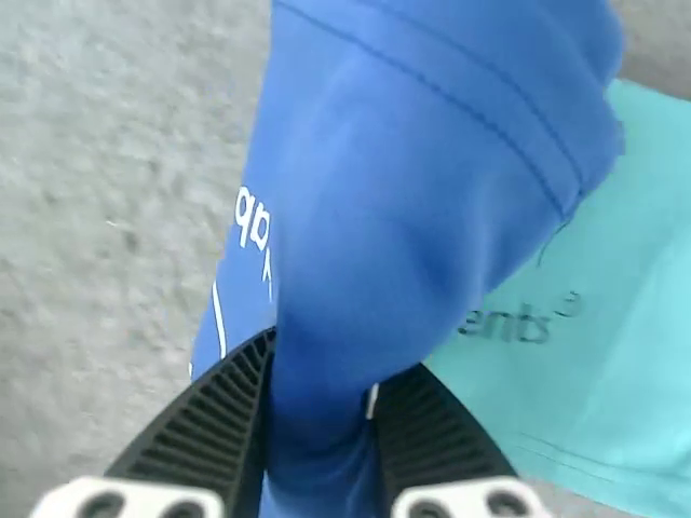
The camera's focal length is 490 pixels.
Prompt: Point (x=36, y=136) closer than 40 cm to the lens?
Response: yes

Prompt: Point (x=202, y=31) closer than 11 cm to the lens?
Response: no

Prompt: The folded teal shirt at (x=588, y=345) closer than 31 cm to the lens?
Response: yes

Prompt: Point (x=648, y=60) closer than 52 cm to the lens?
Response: yes

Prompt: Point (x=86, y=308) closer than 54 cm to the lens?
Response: yes

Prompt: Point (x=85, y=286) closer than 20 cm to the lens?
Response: no

